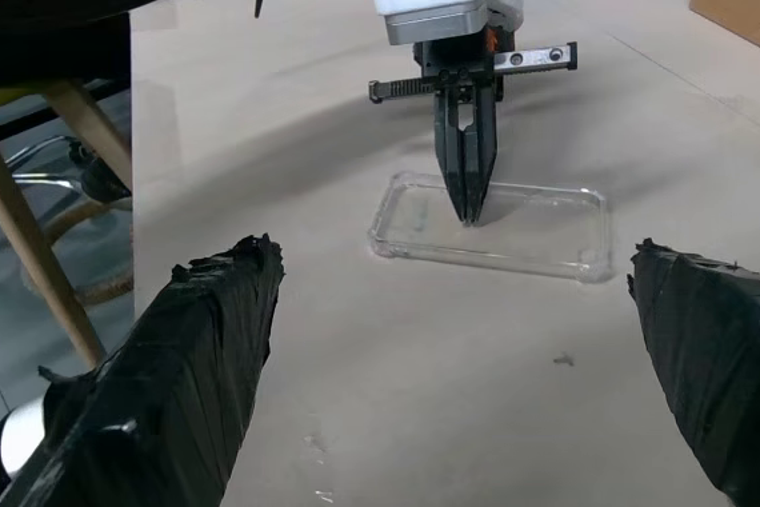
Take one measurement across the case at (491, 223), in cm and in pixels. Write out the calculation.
True size ~ 12.6 cm
Edges: (378, 209), (612, 239)
Size in pixels = sqrt((612 - 378)**2 + (239 - 209)**2) = 236 px
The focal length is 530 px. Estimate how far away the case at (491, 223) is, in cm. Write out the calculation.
Depth = focal length * true size / size in pixels = 530 * 12.6 / 236 = 28.3 cm
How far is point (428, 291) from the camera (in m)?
0.258
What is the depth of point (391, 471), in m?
0.198
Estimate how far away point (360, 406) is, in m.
0.217
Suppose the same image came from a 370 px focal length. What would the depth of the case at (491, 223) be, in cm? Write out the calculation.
Depth = focal length * true size / size in pixels = 370 * 12.6 / 236 = 19.8 cm
